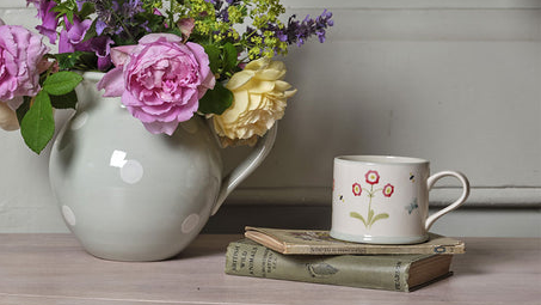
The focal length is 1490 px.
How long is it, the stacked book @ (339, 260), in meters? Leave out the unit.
0.19

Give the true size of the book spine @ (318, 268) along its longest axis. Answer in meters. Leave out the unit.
0.15

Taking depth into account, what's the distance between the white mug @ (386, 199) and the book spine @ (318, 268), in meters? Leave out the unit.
0.09

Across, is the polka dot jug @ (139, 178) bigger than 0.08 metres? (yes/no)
Yes

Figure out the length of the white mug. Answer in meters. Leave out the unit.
0.12

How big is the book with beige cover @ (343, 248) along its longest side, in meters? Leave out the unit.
0.18

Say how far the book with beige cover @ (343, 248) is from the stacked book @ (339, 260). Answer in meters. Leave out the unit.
0.01

